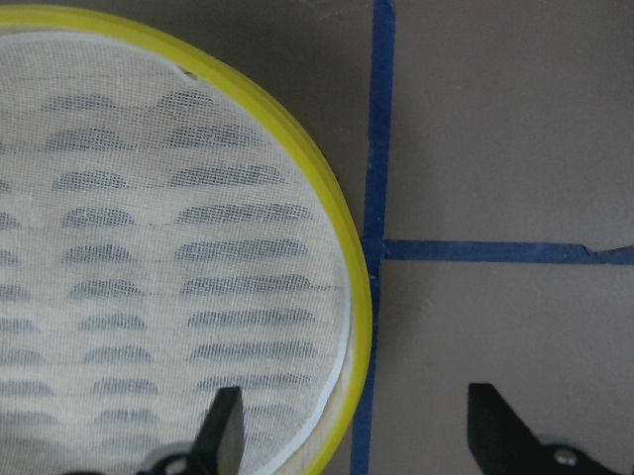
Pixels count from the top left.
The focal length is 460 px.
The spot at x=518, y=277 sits 22 centimeters from the camera.
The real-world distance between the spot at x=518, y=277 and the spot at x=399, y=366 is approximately 7 centimeters.
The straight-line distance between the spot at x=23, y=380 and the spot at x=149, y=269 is 8 centimeters.
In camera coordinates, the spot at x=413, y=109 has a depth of 21 centimeters.
